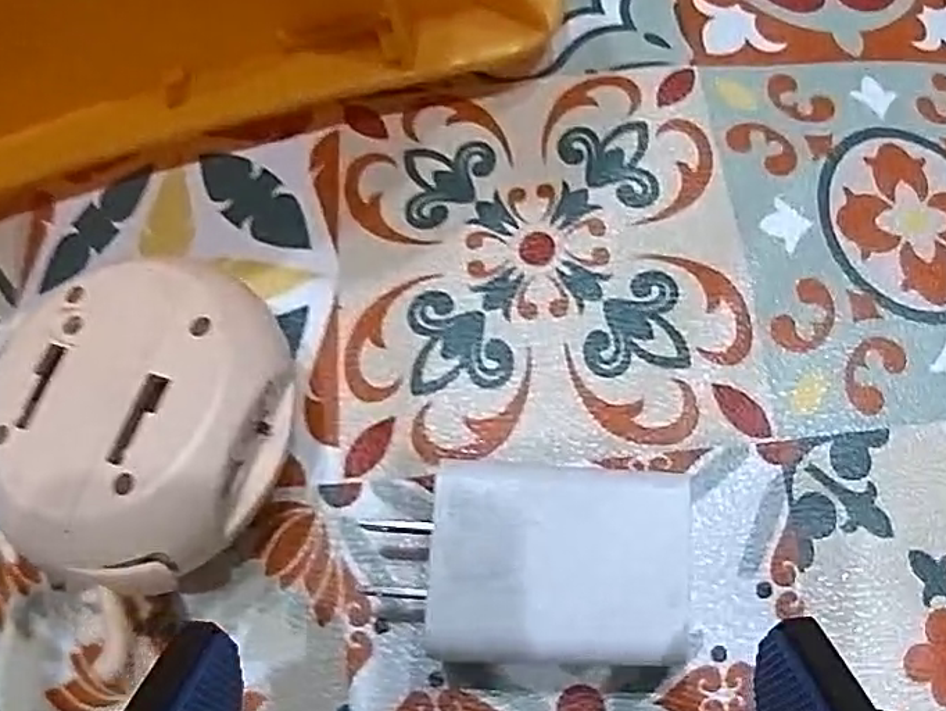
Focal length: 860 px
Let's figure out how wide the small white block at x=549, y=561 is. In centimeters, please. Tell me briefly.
The small white block at x=549, y=561 measures 4.5 cm across.
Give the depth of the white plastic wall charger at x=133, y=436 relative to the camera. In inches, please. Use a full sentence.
The camera is separated from the white plastic wall charger at x=133, y=436 by 5.8 in.
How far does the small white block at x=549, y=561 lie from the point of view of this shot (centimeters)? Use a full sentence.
From the viewpoint of this photo, the small white block at x=549, y=561 is 14.6 cm away.
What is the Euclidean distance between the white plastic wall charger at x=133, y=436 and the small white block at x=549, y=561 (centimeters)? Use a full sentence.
The distance separating the white plastic wall charger at x=133, y=436 and the small white block at x=549, y=561 is roughly 7.8 cm.
